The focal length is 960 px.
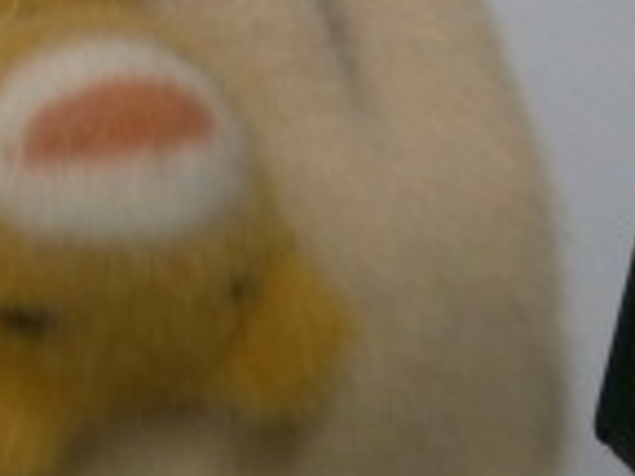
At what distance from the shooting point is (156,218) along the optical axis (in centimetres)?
9.5

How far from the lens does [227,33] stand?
0.385ft

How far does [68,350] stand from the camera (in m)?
0.095

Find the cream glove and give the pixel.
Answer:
(160, 420)

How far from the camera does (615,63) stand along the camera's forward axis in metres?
0.169

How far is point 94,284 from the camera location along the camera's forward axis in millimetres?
95
